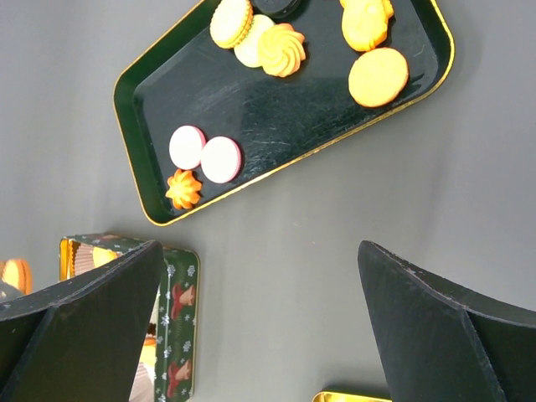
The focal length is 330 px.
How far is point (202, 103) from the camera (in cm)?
33.6
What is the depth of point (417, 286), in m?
0.092
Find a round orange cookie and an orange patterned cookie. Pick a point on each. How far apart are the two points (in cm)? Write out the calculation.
Round orange cookie: pixel (380, 73), depth ≈ 24.0 cm
Orange patterned cookie: pixel (281, 52), depth ≈ 27.0 cm
Gap across the image ≈ 7.7 cm
Depth gap = 27.0 - 24.0 = 3.0 cm
Straight-line distance = sqrt(gap across the image^2 + depth gap^2) = sqrt(7.7^2 + 3.0^2) = 8.3 cm
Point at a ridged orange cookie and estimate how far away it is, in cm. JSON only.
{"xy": [233, 14], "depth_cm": 29.5}
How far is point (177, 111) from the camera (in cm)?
35.3
